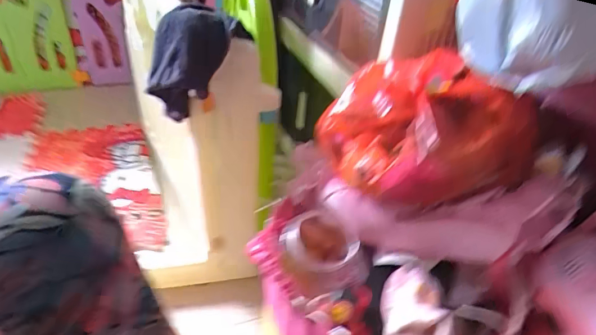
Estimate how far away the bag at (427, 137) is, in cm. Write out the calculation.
Edges: (316, 128), (538, 128)
Actual size ≈ 29.9 cm
Size in pixels = 538 - 316 = 222 px
Focal length ≈ 400 px
Depth = focal length × actual size / size in pixels = 400 × 29.9 / 222 = 53.9 cm
